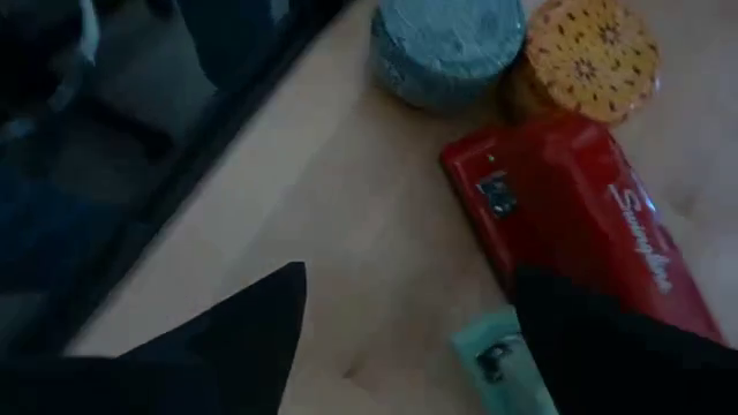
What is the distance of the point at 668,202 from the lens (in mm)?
191

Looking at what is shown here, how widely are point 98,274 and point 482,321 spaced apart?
16.3 cm

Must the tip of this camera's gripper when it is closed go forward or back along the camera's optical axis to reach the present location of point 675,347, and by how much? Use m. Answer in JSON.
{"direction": "back", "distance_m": 0.051}

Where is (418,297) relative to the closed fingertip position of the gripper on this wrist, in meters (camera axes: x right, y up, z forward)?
(0.009, -0.020, 0.057)

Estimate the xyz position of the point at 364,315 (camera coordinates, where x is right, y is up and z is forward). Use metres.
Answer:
(-0.003, -0.045, 0.161)

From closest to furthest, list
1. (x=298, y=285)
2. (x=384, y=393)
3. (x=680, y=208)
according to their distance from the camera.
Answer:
1. (x=298, y=285)
2. (x=384, y=393)
3. (x=680, y=208)

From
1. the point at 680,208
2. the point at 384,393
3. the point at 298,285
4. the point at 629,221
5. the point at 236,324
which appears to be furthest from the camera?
the point at 680,208

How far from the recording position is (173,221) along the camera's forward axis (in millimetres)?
158

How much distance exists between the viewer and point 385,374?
15.9cm

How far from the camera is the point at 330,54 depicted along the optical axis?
0.588 ft

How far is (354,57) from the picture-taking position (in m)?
0.181

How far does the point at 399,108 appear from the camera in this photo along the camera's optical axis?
0.588 ft

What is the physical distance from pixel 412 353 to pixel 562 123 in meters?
0.110

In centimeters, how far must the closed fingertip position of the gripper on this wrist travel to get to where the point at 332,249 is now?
6.2

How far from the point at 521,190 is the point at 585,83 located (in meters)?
0.051

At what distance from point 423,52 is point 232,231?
0.108 metres

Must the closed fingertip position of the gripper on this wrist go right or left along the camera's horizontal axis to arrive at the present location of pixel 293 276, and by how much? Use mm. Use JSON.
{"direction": "left", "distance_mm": 30}

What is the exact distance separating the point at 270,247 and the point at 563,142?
12.2 centimetres

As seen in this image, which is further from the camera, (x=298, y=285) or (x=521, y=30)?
(x=521, y=30)

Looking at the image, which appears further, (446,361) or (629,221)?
(446,361)

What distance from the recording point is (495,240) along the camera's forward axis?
0.163m

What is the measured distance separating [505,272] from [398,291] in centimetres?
4.8

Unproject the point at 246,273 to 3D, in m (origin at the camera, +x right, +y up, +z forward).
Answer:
(-0.054, -0.027, 0.158)

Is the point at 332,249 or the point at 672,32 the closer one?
the point at 332,249

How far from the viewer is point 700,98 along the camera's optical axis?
0.206 m

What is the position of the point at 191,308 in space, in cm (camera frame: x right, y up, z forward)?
(-7.5, -4.0, 15.3)

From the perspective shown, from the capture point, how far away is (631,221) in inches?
4.94
